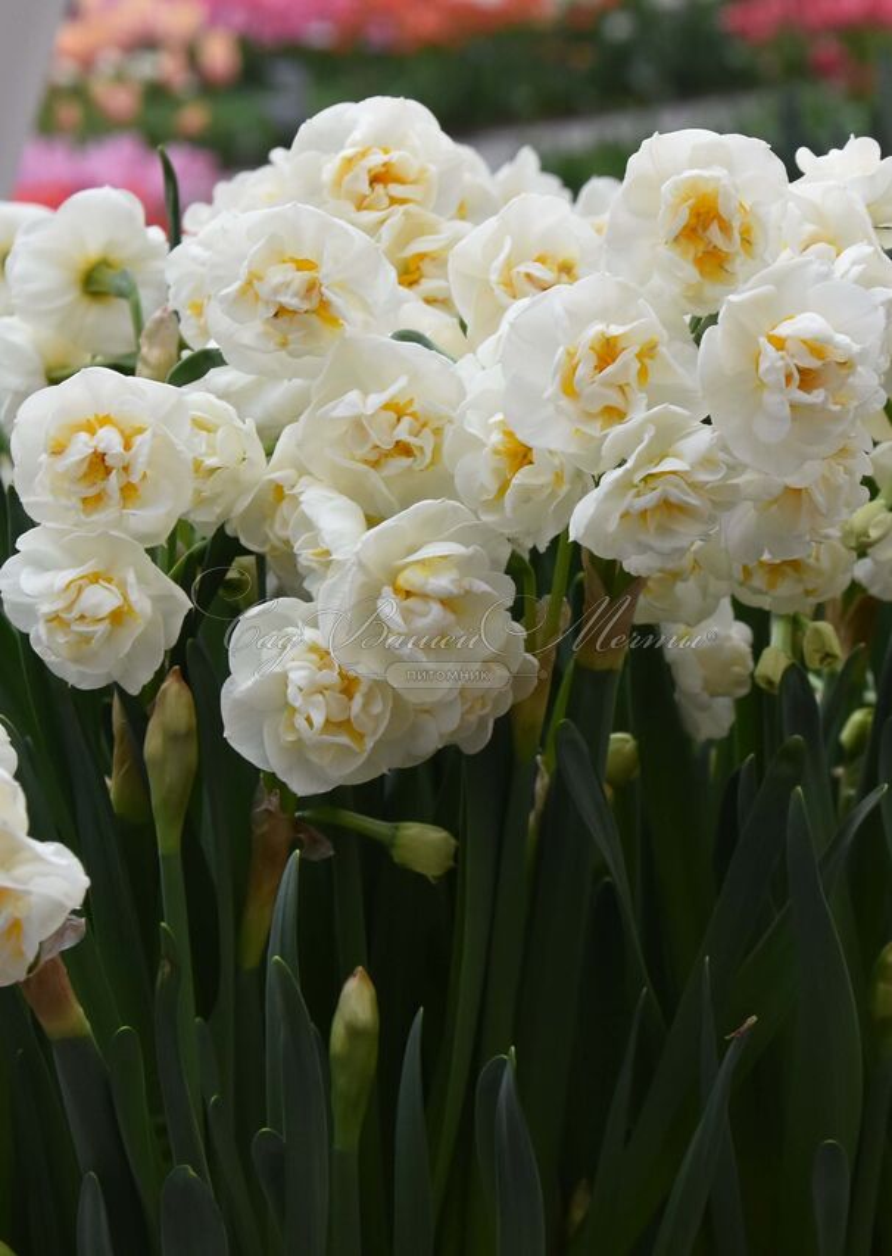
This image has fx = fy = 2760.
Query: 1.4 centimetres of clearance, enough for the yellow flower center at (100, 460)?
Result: no
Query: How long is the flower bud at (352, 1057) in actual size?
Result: My estimate is 4.8 centimetres.
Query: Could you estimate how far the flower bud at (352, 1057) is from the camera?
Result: It's roughly 72.4 centimetres from the lens.
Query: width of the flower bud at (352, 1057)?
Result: About 1.3 centimetres.
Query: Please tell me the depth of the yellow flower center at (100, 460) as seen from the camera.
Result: The yellow flower center at (100, 460) sits about 70.8 centimetres away.
